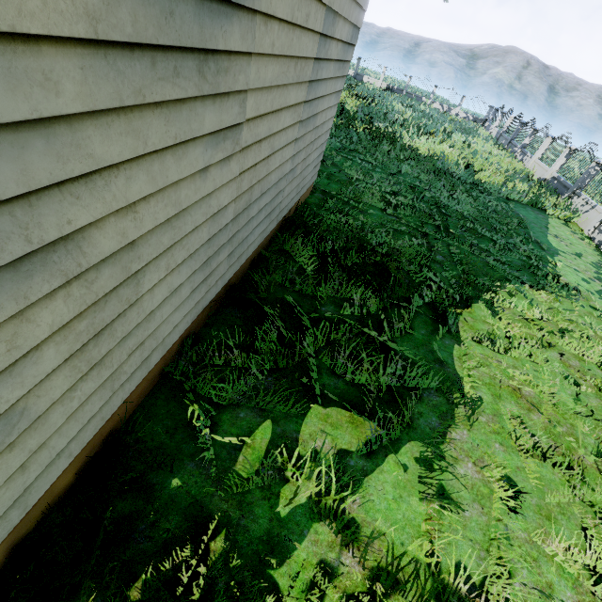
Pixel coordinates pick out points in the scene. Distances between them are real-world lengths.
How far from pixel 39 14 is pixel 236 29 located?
1.49 metres

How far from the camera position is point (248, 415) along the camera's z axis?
3250mm

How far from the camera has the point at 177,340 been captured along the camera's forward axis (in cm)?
333

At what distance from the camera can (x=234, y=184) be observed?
122 inches

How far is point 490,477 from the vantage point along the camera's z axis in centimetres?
347

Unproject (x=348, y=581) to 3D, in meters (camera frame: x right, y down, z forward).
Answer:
(0.39, 2.30, 2.46)

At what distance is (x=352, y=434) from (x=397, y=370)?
1.12 meters

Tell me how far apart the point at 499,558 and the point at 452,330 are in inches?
124

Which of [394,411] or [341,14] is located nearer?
[394,411]

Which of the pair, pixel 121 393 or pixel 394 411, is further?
pixel 394 411

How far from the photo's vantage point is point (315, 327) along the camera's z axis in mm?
4469

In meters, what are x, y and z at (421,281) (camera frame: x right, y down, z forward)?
(2.51, -0.40, 6.25)

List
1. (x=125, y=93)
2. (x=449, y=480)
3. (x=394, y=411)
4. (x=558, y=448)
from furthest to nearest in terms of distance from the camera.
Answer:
(x=558, y=448), (x=394, y=411), (x=449, y=480), (x=125, y=93)

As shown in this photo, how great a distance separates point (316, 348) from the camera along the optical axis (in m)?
4.16

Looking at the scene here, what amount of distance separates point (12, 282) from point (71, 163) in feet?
1.89

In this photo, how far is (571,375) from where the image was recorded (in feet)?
16.5

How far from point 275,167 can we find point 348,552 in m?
4.36

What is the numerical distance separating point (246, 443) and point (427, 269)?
516cm

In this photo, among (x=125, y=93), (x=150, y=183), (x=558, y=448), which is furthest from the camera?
(x=558, y=448)

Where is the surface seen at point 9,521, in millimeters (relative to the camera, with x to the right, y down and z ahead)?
(-1807, 1369, 1868)

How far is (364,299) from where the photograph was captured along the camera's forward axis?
17.3ft

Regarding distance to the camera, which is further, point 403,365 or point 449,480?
point 403,365

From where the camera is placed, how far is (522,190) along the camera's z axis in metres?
14.8
